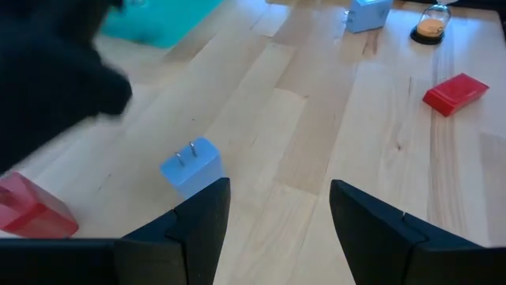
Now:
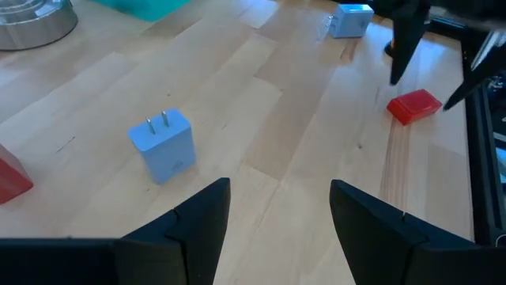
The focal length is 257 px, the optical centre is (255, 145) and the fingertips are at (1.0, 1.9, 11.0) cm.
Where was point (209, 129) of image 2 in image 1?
[238, 148]
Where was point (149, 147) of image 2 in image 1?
[182, 181]
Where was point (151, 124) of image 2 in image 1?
[180, 158]
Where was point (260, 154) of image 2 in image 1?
[293, 170]
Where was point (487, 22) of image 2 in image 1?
out of view
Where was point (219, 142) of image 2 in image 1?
[249, 162]
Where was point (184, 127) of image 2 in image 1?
[213, 155]
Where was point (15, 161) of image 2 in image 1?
[59, 205]
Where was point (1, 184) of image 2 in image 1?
[45, 227]
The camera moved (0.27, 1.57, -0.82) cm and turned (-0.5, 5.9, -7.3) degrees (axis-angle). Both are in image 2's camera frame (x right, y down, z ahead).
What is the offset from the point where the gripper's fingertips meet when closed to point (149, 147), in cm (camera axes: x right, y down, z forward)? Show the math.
Same point in image 1: (182, 181)
Lens distortion: small
With the camera's turn undone = (182, 181) rotated by (0.5, -5.9, 7.3) degrees = (149, 168)
Parallax in y = 168 - 147 = 21 px
Pixels from centre = 168 - 145 = 23 px
Depth = (focal length * move down - pixels from centre * move ahead) / parallax = (257 * 1.57 - 23 * (-0.82)) / 21 = (403.49 - (-18.86)) / 21 = 422.35 / 21 = 20.1 cm
Right of the camera = (x - centre x) * depth / focal length = (149 - 255) * 20.1 / 257 = -8.3 cm
Down from the camera = (y - centre y) * depth / focal length = (147 - 145) * 20.1 / 257 = 0.2 cm
From the fingertips = (right, down, depth) - fingertips = (-8.3, 0.2, 20.1) - (1.0, 1.9, 11.0) = (-9.3, -1.7, 9.1) cm
Between the fingers? no
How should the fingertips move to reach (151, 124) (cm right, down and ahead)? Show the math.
Same point in image 1: (180, 158)
Lens distortion: small
With the camera's turn undone = (180, 158) rotated by (0.5, -5.9, 7.3) degrees = (149, 144)
Parallax in y = 144 - 124 = 20 px
Pixels from centre = 144 - 145 = -1 px
Depth = (focal length * move down - pixels from centre * move ahead) / parallax = (257 * 1.57 - (-1) * (-0.82)) / 20 = (403.49 - 0.82) / 20 = 402.67 / 20 = 20.1 cm
Right of the camera = (x - centre x) * depth / focal length = (151 - 255) * 20.1 / 257 = -8.1 cm
Down from the camera = (y - centre y) * depth / focal length = (124 - 145) * 20.1 / 257 = -1.6 cm
From the fingertips = (right, down, depth) - fingertips = (-8.1, -1.6, 20.1) - (1.0, 1.9, 11.0) = (-9.1, -3.5, 9.1) cm
Between the fingers? no
